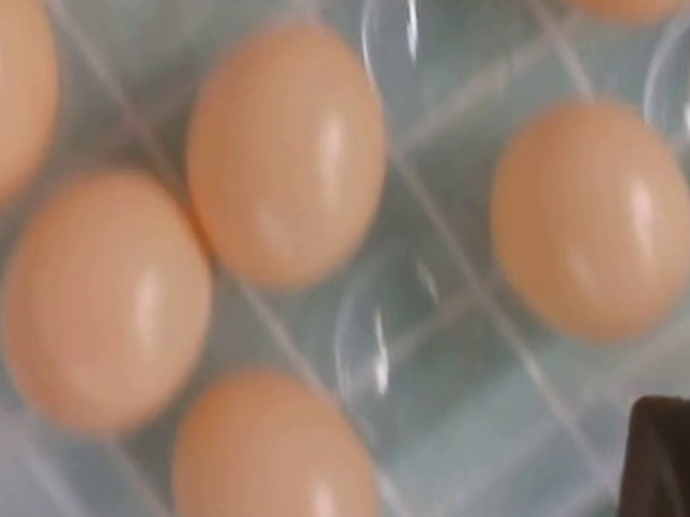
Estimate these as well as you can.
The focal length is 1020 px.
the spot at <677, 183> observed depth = 22 cm
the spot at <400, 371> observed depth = 25 cm
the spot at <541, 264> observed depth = 22 cm
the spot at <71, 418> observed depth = 21 cm
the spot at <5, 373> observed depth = 24 cm
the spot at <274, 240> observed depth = 21 cm
